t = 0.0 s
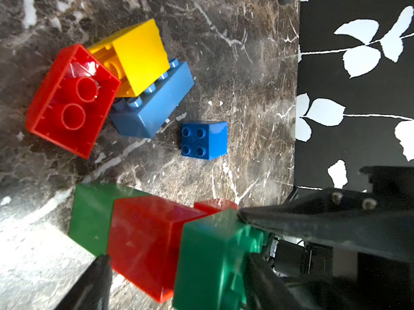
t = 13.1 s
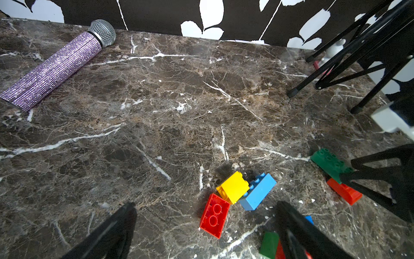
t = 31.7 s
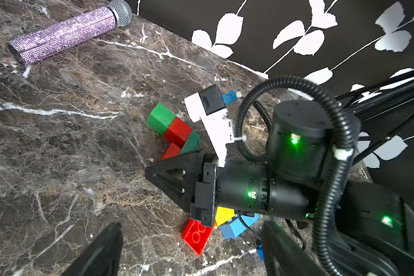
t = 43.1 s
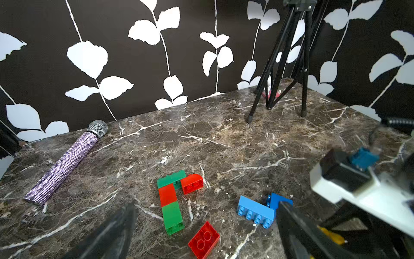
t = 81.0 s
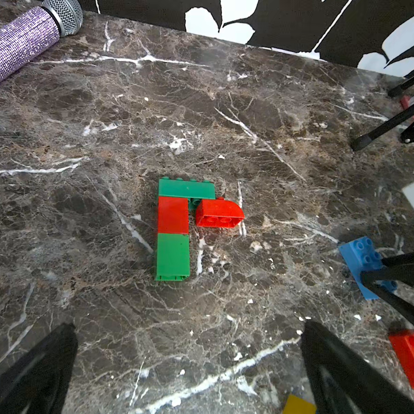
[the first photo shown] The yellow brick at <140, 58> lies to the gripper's left.
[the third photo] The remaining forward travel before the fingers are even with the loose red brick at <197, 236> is 0.116 m.
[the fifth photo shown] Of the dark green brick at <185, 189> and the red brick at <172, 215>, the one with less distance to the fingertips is the red brick.
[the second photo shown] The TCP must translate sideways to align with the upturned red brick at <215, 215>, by 0.018 m right.
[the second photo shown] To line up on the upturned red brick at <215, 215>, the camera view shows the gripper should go down.
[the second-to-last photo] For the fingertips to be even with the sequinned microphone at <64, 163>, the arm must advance 0.214 m.
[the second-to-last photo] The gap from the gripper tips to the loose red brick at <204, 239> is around 0.202 m.
